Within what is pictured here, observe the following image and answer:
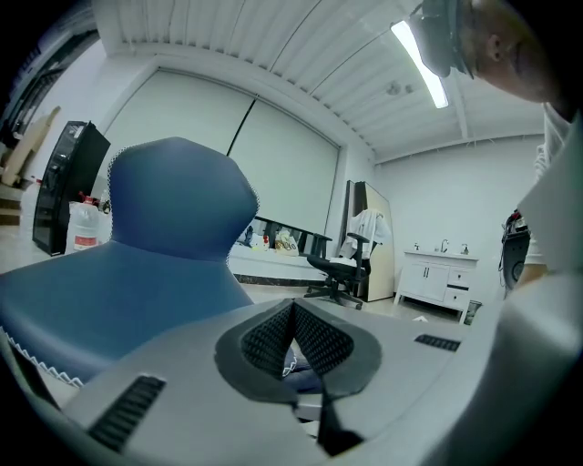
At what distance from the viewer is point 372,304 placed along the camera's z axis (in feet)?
5.030

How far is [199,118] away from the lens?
4.184ft

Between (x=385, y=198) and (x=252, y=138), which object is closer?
(x=252, y=138)

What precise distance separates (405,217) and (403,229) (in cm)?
23.1

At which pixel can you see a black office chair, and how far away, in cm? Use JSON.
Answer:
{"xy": [342, 268], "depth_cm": 113.7}

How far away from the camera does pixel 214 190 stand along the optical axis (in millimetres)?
390

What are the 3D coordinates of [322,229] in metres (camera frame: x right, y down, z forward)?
(0.523, -0.051, 2.297)

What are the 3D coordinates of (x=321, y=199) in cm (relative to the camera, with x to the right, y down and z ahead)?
(48.6, -55.6, 224.5)

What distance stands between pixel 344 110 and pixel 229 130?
1950 mm

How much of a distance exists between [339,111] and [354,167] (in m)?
1.082

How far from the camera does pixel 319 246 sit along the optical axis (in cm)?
218.8

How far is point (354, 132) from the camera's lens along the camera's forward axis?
7.413ft

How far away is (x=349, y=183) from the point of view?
7.236 feet

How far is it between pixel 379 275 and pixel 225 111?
327.9 centimetres

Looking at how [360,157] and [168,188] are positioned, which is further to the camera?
[360,157]

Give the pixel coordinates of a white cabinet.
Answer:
(443, 278)

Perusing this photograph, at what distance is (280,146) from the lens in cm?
184.3

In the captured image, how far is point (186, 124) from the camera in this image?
3.959ft

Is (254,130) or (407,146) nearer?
(254,130)
